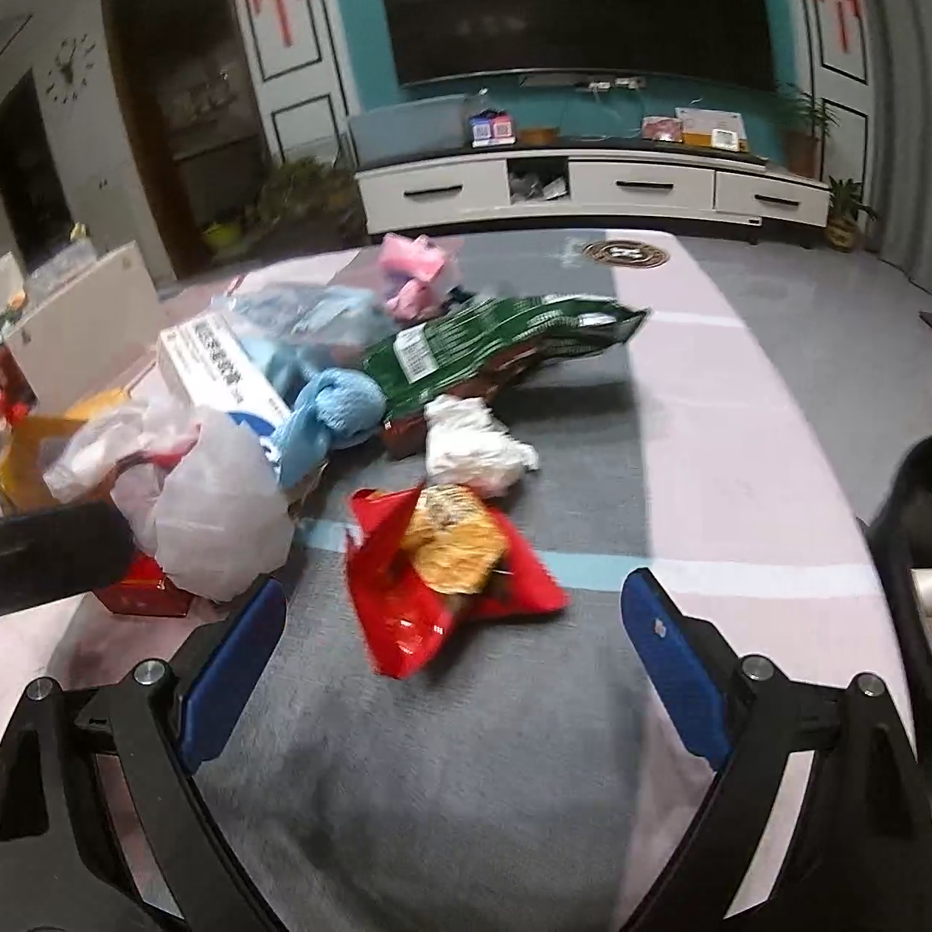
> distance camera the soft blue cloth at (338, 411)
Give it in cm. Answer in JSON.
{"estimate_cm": 19.5}
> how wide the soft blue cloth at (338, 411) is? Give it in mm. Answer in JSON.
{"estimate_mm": 33}
